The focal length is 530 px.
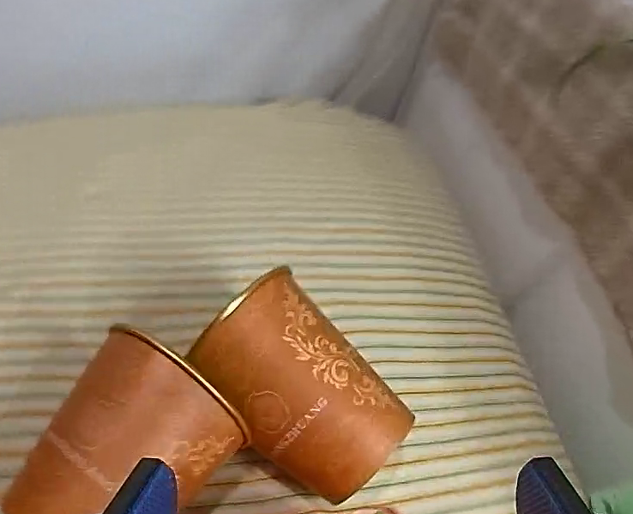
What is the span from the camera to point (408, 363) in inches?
10.94

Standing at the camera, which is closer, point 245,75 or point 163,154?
point 163,154

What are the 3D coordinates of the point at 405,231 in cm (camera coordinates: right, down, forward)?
(5.9, -1.8, 34.8)

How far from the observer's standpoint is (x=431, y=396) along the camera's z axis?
26.8 centimetres

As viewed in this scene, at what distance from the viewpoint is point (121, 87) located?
1.332 feet

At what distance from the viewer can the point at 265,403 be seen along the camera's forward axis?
0.18 metres

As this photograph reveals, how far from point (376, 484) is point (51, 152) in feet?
0.94

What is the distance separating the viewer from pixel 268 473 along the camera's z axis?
0.22 meters

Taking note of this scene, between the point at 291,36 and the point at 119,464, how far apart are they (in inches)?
14.31

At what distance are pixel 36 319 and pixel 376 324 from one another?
182 mm

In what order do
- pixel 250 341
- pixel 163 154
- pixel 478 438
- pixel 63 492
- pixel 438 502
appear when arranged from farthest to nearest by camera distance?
pixel 163 154
pixel 478 438
pixel 438 502
pixel 250 341
pixel 63 492

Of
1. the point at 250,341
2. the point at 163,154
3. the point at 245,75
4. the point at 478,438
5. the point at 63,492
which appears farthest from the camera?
the point at 245,75

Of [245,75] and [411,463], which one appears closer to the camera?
[411,463]

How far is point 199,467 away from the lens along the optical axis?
0.17 metres

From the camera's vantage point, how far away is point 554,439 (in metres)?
0.27

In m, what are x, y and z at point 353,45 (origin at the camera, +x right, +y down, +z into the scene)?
(0.030, -0.186, 0.434)

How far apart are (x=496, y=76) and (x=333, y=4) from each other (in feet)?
0.48

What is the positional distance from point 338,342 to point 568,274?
0.569ft

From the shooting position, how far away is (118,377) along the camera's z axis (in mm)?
165

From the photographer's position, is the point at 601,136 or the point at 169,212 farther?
the point at 169,212

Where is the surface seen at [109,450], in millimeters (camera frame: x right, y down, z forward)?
(-69, 61, 154)

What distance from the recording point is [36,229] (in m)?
0.27

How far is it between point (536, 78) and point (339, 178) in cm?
15.1
